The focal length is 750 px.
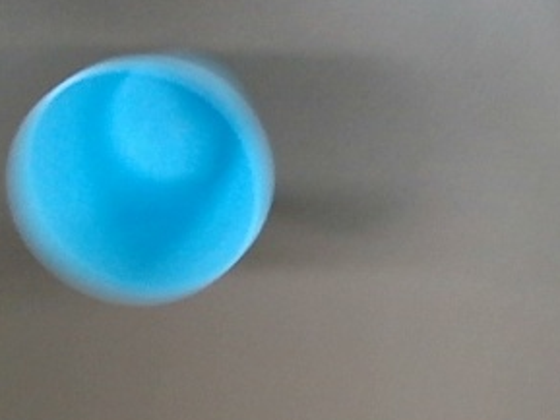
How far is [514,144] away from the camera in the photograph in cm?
31.4

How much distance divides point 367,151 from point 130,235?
0.105 meters

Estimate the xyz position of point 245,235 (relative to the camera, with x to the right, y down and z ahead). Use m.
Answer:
(-0.011, 0.008, 0.244)

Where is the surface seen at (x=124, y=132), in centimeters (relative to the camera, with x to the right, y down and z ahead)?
(-6.3, -3.2, 30.7)

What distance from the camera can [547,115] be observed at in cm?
31.0

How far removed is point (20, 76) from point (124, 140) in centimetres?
5.0

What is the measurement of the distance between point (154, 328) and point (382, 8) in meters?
0.173

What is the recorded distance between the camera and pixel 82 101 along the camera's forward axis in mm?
280

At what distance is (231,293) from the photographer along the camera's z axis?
0.338m

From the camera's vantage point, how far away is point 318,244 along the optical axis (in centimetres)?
33.0

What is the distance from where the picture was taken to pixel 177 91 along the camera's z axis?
30.2cm

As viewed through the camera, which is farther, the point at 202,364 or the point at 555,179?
the point at 202,364

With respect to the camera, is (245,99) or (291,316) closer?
(245,99)

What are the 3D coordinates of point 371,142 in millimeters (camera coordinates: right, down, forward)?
(38, -28, 314)

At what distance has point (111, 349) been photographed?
1.138ft

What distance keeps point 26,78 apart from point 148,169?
62 millimetres

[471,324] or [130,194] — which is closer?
[130,194]

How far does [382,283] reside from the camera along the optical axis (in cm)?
33.7

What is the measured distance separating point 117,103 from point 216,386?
5.54 inches

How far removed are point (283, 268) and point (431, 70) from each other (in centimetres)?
10.6

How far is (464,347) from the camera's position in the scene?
0.347 m
